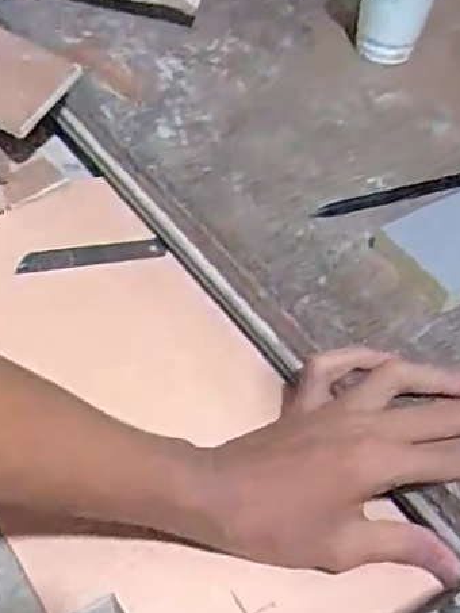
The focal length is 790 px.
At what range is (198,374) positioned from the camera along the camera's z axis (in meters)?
0.625

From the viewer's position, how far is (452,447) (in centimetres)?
39.4

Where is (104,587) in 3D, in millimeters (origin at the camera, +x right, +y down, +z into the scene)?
(-63, 142, 389)

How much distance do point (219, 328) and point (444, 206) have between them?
0.181m

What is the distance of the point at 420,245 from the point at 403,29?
210mm

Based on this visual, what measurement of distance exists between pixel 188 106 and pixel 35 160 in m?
0.124

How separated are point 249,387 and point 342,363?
0.202 metres

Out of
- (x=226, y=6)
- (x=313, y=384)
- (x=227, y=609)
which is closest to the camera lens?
(x=227, y=609)

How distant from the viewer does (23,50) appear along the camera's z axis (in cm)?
58.7

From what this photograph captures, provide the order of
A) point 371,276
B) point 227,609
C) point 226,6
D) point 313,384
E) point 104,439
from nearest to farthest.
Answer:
1. point 104,439
2. point 227,609
3. point 313,384
4. point 371,276
5. point 226,6

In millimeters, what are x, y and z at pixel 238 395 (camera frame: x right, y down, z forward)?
(7, 71, 630)

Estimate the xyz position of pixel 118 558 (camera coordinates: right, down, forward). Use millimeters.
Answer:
(-57, 130, 398)

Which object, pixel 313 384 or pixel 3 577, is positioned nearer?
pixel 3 577

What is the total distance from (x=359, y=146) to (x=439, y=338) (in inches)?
6.76

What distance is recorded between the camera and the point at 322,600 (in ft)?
1.308

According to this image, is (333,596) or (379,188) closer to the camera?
(333,596)

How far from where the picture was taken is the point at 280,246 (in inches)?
19.33

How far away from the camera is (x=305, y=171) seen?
1.796ft

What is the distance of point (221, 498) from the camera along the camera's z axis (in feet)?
1.212

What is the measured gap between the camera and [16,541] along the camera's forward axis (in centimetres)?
39.5

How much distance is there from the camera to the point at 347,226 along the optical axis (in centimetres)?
50.6

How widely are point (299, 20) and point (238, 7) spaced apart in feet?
0.173

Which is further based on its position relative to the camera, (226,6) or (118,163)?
(226,6)
